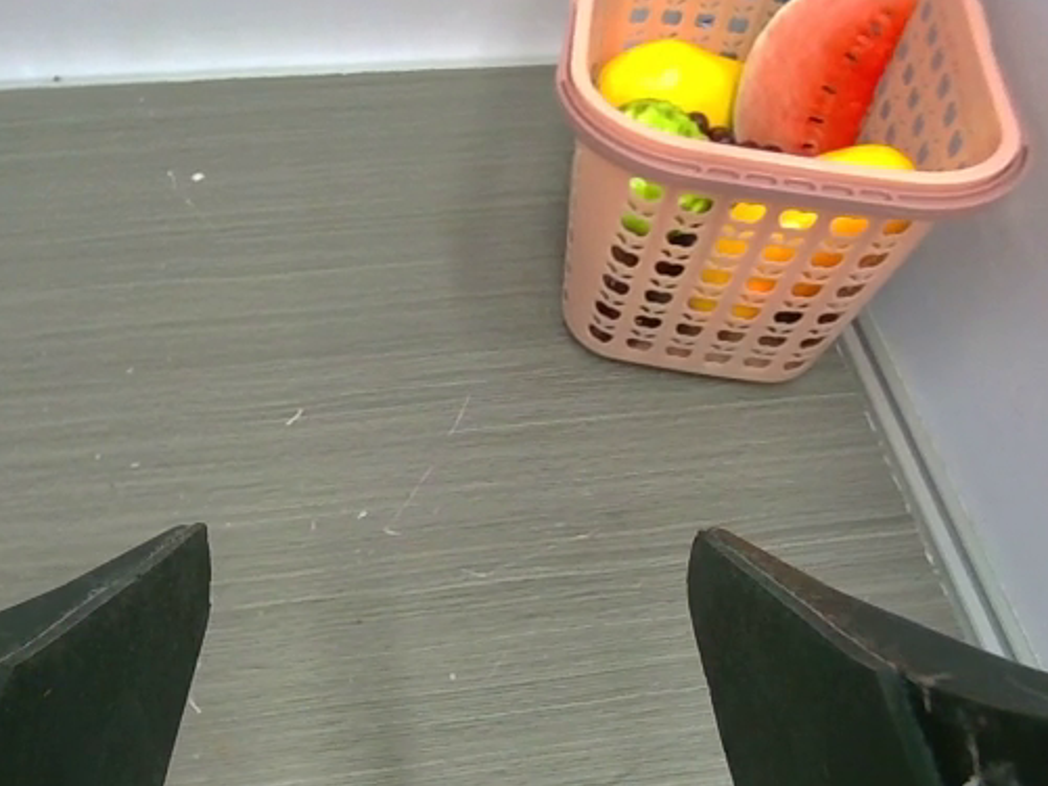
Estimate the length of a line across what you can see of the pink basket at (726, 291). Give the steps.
Physical span: about 18.6 cm
Edges: (576, 158), (1026, 158)
Apparent span = 1026 - 576 = 450 px
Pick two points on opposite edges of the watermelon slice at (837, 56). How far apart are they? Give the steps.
Physical span: about 7.4 cm
Edges: (765, 25), (881, 75)
Apparent span = sqrt((881 - 765)^2 + (75 - 25)^2) = 126 px
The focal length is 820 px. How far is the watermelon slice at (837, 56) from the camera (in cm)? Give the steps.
Depth = focal length * physical span / apparent span = 820 * 7.4 / 126 = 48.2 cm
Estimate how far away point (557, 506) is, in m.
0.436
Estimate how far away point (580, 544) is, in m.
0.426
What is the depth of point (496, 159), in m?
0.574
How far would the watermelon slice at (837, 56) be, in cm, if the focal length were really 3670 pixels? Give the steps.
Depth = focal length * physical span / apparent span = 3670 * 7.4 / 126 = 215.5 cm
